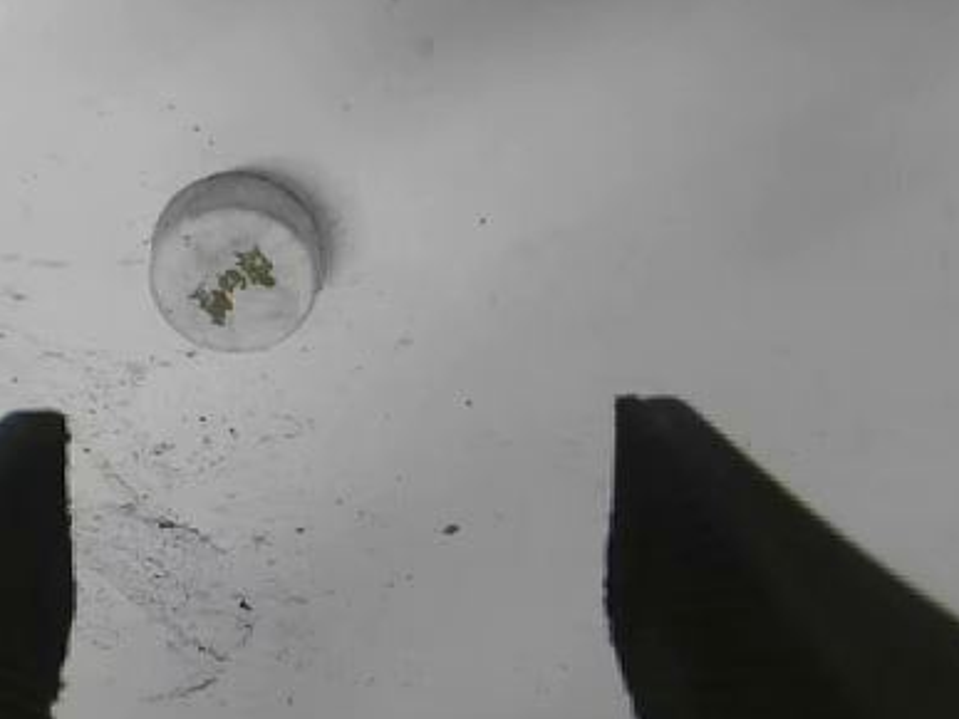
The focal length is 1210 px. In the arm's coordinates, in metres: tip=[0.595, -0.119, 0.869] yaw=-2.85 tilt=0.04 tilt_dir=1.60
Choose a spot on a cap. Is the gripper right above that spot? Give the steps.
Cap: pixel (239, 256)
Going straight down, the gripper lands at: (343, 145)
Offset right in the picture ≈ -0.017 m
Offset up in the picture ≈ -0.015 m
Picture right, in the arm's axes = (cos(yaw), sin(yaw)) = (cos(-2.85), sin(-2.85)) = (-0.958, -0.287)
Picture up, in the arm's axes = (-sin(yaw), cos(yaw)) = (0.287, -0.958)
Move = offset right × picture right + offset up × picture up = -0.017 × (-0.958, -0.287) + (-0.015) × (0.287, -0.958) = (0.012, 0.019) m
New position = tip + move = (0.595, -0.119) + (0.012, 0.019) = (0.607, -0.100) m
Length of the move = √(0.012² + 0.019²) = 0.022 m
Lined up (within 0.02 m)? 0.022 ≥ 0.02, so no
